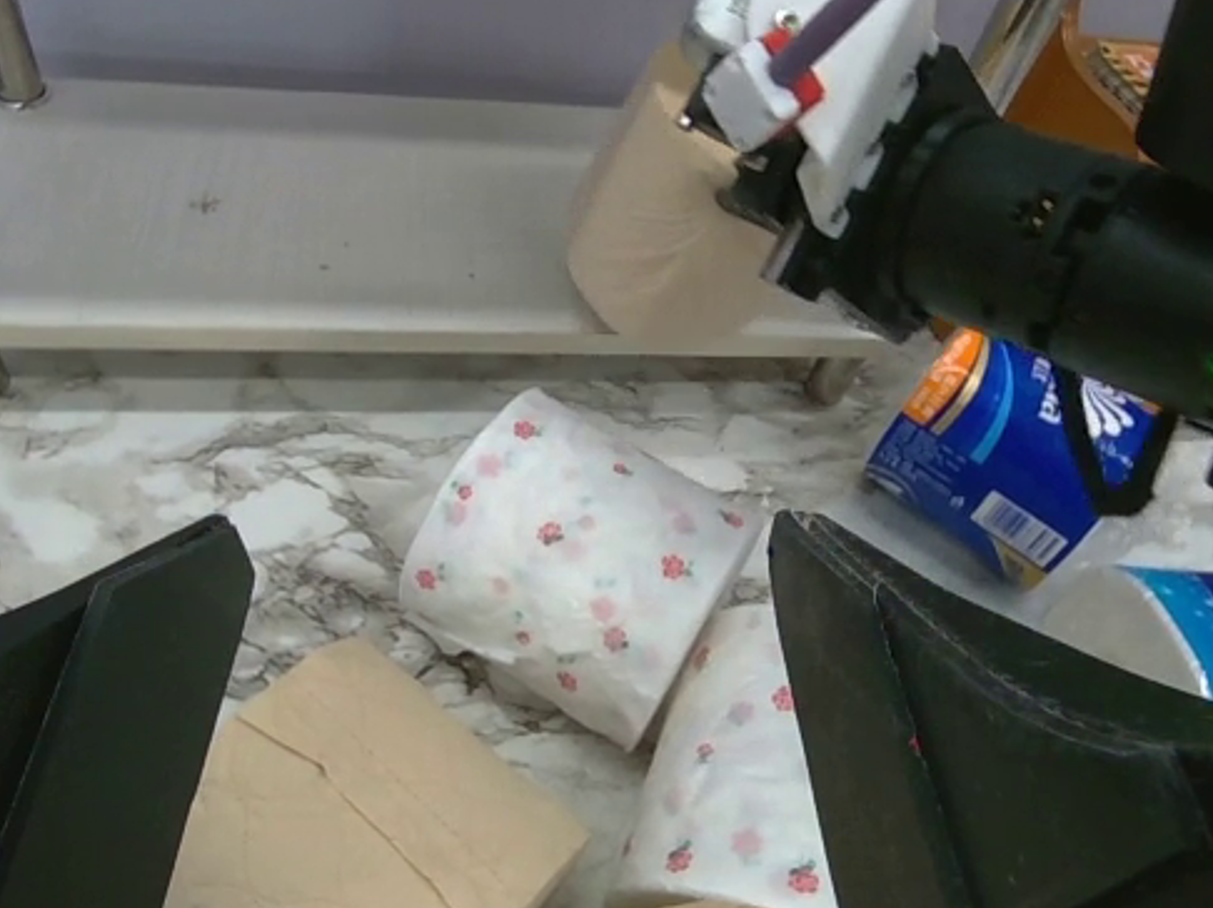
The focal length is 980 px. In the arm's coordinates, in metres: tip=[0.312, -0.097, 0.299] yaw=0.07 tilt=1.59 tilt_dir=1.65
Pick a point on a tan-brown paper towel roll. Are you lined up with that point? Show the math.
Tan-brown paper towel roll: pixel (363, 861)
Going straight down, the gripper lands at: (445, 881)
Offset right in the picture ≈ -0.025 m
Offset up in the picture ≈ 0.005 m
Picture right, in the arm's axes = (cos(yaw), sin(yaw)) = (cos(0.07), sin(0.07)) = (0.998, 0.070)
Picture up, in the arm's axes = (-sin(yaw), cos(yaw)) = (-0.070, 0.998)
Move = offset right × picture right + offset up × picture up = -0.025 × (0.998, 0.070) + 0.005 × (-0.070, 0.998) = (-0.025, 0.003) m
New position = tip + move = (0.312, -0.097) + (-0.025, 0.003) = (0.287, -0.094) m
Distance to move = √((-0.025)² + 0.003²) = 0.025 m
Lined up (within 0.02 m)? 0.025 ≥ 0.02, so no
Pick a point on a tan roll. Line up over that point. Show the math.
Tan roll: pixel (662, 263)
Going straight down, the gripper lands at: (445, 881)
Offset right in the picture ≈ 0.075 m
Offset up in the picture ≈ 0.244 m
Picture right, in the arm's axes = (cos(yaw), sin(yaw)) = (cos(0.07), sin(0.07)) = (0.998, 0.070)
Picture up, in the arm's axes = (-sin(yaw), cos(yaw)) = (-0.070, 0.998)
Move = offset right × picture right + offset up × picture up = 0.075 × (0.998, 0.070) + 0.244 × (-0.070, 0.998) = (0.058, 0.249) m
New position = tip + move = (0.312, -0.097) + (0.058, 0.249) = (0.370, 0.152) m
Distance to move = √(0.058² + 0.249²) = 0.256 m
Lined up before the move (within 0.02 m)? 0.256 ≥ 0.02, so no
